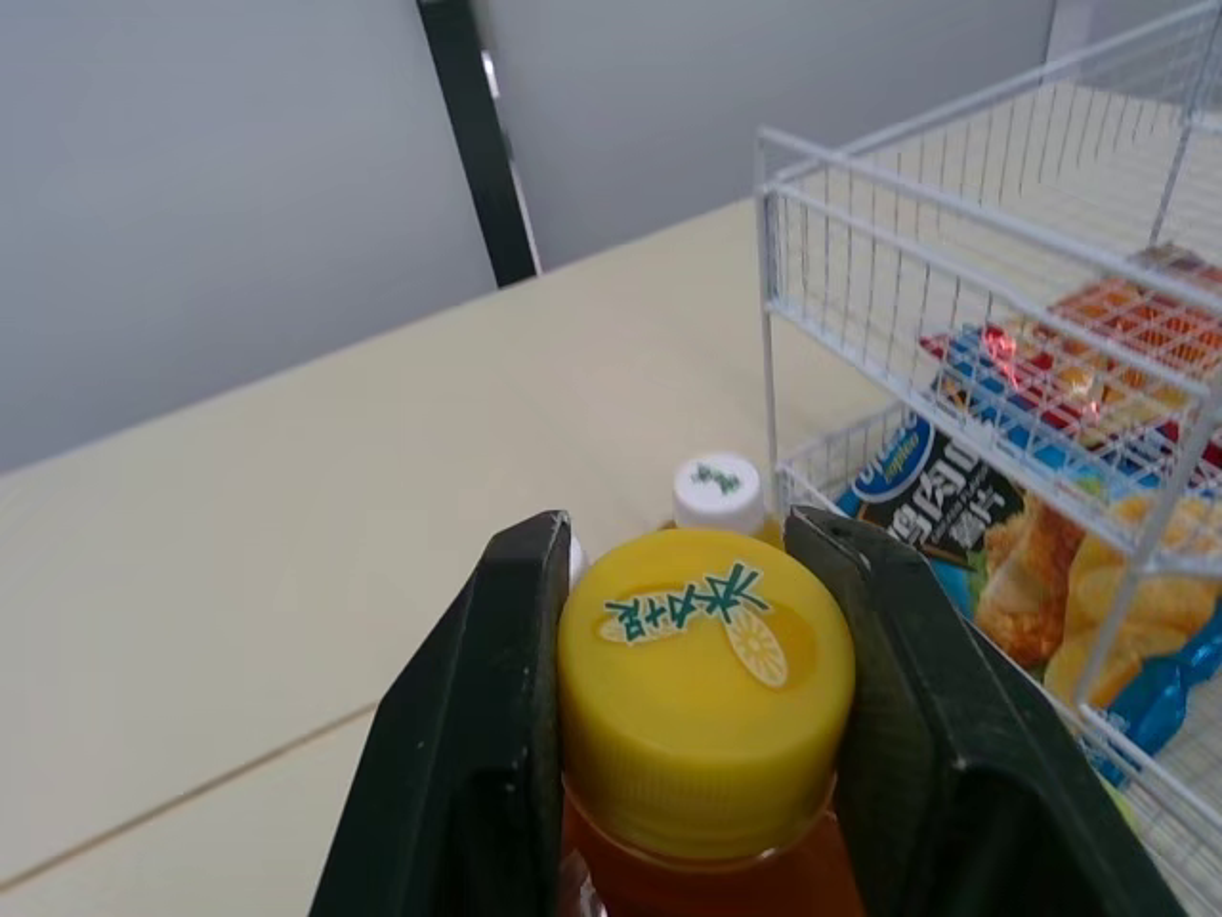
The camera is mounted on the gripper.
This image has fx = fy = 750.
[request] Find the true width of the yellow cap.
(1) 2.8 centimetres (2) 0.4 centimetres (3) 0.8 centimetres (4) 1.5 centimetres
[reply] 1
